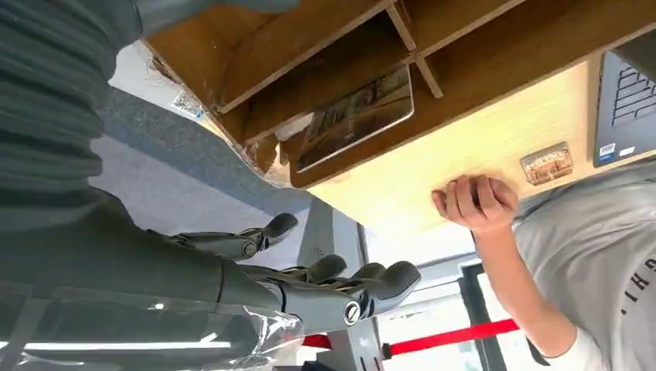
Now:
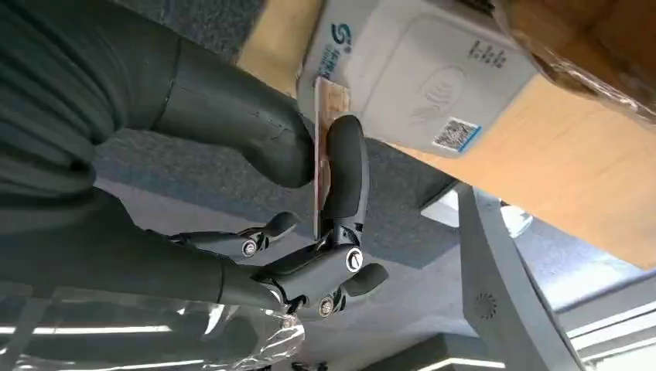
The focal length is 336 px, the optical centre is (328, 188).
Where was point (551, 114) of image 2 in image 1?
hidden
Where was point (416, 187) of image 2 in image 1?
hidden
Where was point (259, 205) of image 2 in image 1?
[120, 122]
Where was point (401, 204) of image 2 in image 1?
hidden
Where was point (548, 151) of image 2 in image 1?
hidden
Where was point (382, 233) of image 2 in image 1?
[249, 179]
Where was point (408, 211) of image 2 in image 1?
hidden
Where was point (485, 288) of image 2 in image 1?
[319, 243]
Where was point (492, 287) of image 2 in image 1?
[324, 243]
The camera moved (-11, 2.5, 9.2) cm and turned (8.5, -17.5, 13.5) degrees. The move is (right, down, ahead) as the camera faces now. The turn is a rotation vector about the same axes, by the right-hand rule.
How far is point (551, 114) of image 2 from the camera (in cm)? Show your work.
Match in image 1: hidden, so can't triangulate
Estimated depth ≈ 24.5 cm
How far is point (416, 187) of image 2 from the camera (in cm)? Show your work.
Match in image 1: hidden, so can't triangulate
Estimated depth ≈ 142.9 cm
